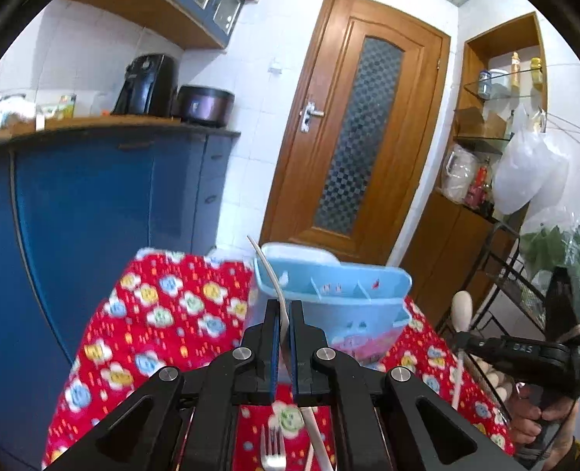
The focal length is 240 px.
(1) distance from camera to the spot at pixel [122, 397]?
Solution: 5.9 inches.
(2) camera to the spot at pixel [477, 268] longer than camera to the spot at pixel [258, 180]?
Solution: No.
(3) How much distance separates the camera from the spot at pixel [390, 134]?
Solution: 48.4 inches.
(4) Not the pixel distance, the real one: how far is the spot at pixel [388, 102] from the spot at pixel [229, 82]?
Solution: 37.2 inches.
(5) Please give distance of the spot at pixel [384, 161] from the spot at pixel [390, 134].
Solution: 6.8 inches.
(6) please estimate depth for the spot at pixel [388, 102]
Solution: 45.8 inches.
(7) Give me the range from the camera to the spot at pixel [229, 82].
Solution: 46.8 inches.
